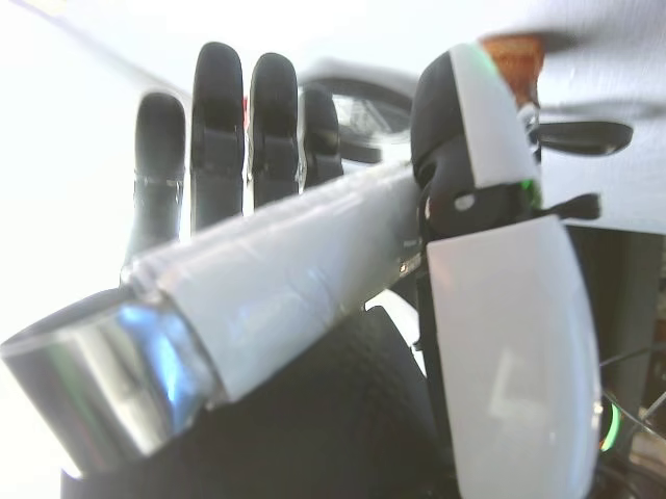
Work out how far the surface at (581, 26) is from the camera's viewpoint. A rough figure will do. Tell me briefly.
From the lens, the surface at (581, 26) is about 0.15 m away.
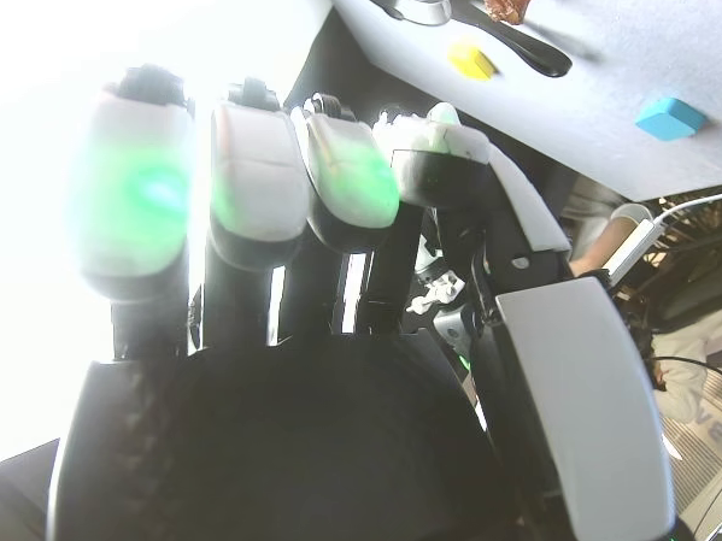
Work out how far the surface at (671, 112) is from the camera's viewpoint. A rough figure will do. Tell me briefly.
From the lens, the surface at (671, 112) is about 0.34 m away.
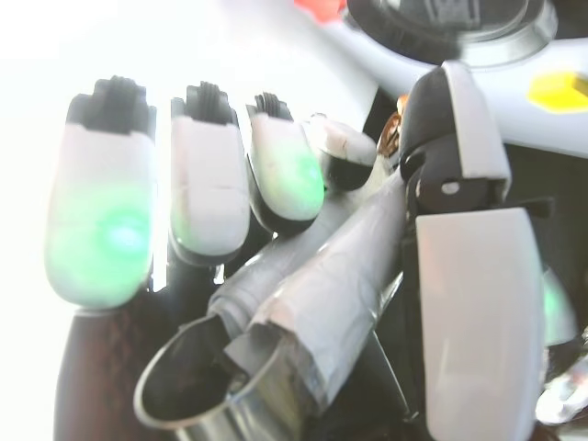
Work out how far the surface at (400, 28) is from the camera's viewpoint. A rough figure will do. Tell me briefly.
From the lens, the surface at (400, 28) is about 0.25 m away.
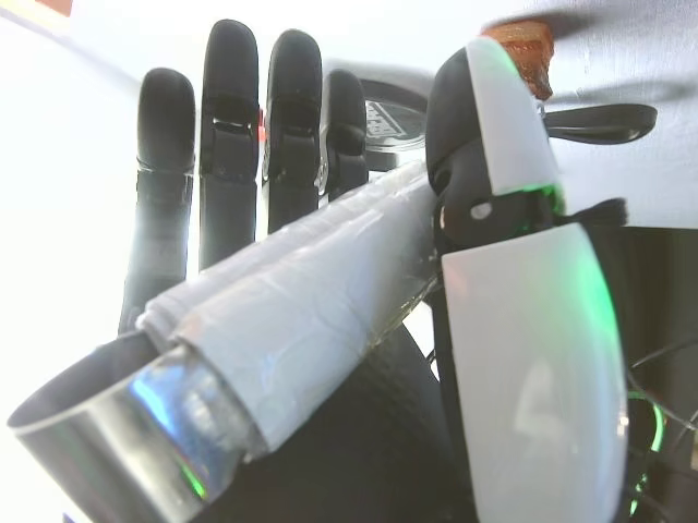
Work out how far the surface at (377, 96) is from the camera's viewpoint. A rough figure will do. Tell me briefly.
From the lens, the surface at (377, 96) is about 0.24 m away.
